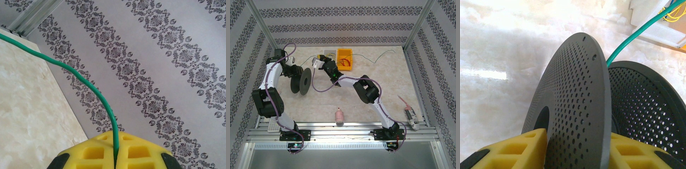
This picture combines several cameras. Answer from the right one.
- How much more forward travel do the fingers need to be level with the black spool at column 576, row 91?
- 0.6 cm.
